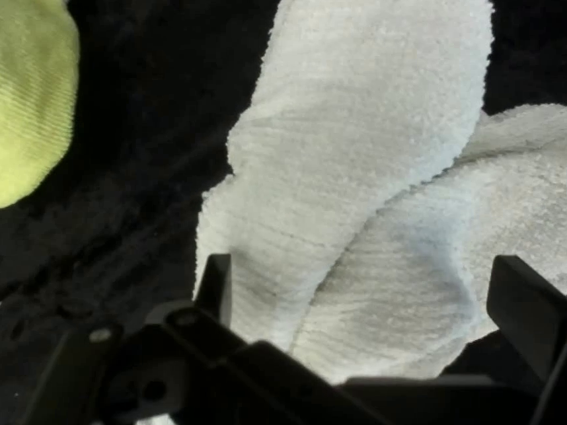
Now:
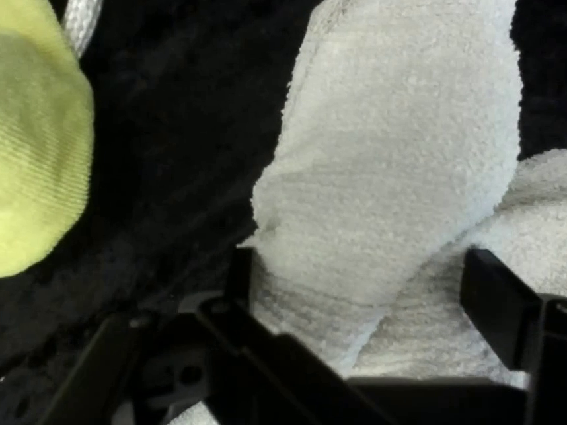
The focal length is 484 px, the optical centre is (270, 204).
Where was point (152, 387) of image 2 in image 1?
on the gripper
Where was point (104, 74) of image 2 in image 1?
[93, 15]
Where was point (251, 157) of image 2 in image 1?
[232, 103]
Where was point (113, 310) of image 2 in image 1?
[101, 245]
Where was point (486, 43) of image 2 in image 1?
out of view
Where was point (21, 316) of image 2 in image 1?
[16, 247]
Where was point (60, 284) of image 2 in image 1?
[52, 219]
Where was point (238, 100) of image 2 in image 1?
[222, 46]
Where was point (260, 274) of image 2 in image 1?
moved
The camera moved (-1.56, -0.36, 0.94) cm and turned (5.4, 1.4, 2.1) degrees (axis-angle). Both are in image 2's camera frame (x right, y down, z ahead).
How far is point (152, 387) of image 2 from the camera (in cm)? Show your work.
Same point in image 1: it moves with the camera, so can't triangulate
Depth ≈ 11.0 cm
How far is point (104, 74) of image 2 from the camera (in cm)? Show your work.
Same point in image 1: (93, 15)
Lens distortion: small
With the camera's turn undone = (93, 15) rotated by (-5.4, -1.4, -2.1) degrees = (79, 71)
Shift in x = 79 - 104 = -25 px
Pixels from centre = 79 - 270 = -191 px
Depth = (focal length * move right - pixels from centre * move ahead) / shift = (484 * (-1.56) - (-191) * 0.94) / (-25) = (-755.04 - (-179.54)) / (-25) = -575.5 / (-25) = 23.0 cm
